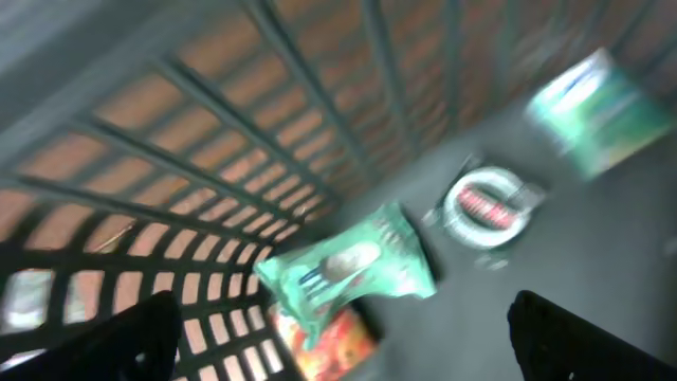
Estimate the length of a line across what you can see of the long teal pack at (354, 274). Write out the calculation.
Actual span ≈ 11.4 cm
Endpoints: (284, 307), (420, 244)
Apparent span = √((420 - 284)² + (307 - 244)²) = 150 px
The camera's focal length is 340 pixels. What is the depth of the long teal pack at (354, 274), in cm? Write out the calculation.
Distance = focal length × actual span / apparent span = 340 × 11.4 / 150 = 25.8 cm
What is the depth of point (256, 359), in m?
0.26
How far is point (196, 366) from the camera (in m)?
0.21
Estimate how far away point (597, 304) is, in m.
0.24
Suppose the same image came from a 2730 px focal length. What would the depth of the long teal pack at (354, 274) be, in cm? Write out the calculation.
Distance = focal length × actual span / apparent span = 2730 × 11.4 / 150 = 207.5 cm
